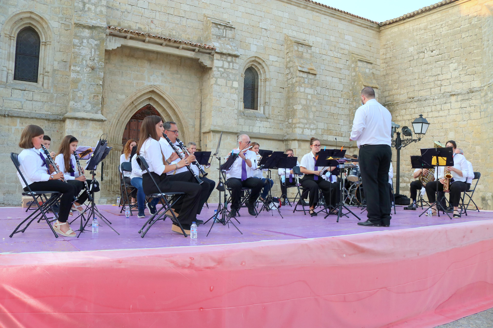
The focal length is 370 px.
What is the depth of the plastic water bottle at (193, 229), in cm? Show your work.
Edges: (193, 221), (193, 238)
Actual size ≈ 20.5 cm
Apparent size = 238 − 221 = 17 px
Depth = focal length × actual size ÷ apparent size = 370 × 20.5 ÷ 17 = 446.2 cm
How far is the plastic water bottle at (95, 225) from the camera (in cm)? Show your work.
Edges: (95, 217), (95, 232)
Actual size ≈ 20.3 cm
Apparent size = 232 − 217 = 15 px
Depth = focal length × actual size ÷ apparent size = 370 × 20.3 ÷ 15 = 500.7 cm
